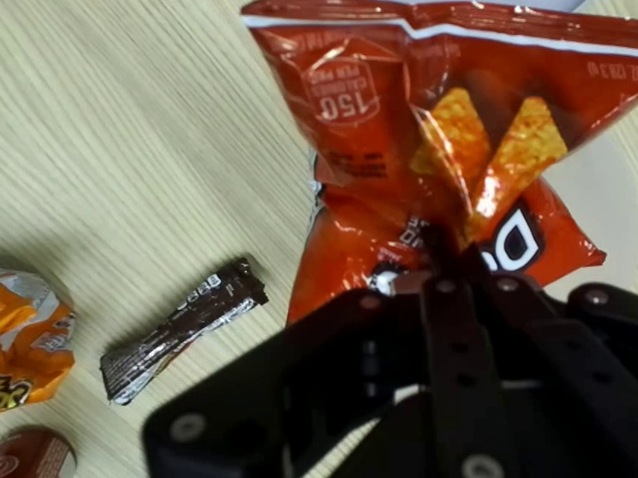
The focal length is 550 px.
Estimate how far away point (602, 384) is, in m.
0.087
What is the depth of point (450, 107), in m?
0.131
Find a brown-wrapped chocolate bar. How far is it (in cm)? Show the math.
Pixel: (227, 296)
Endpoints: (105, 386), (255, 276)
Size in pixels = sqrt((255 - 105)^2 + (386 - 276)^2) = 186 px
Real size: about 12.0 cm
Depth = focal length * real size / size in pixels = 550 * 12.0 / 186 = 35.5 cm
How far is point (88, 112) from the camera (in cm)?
33.6
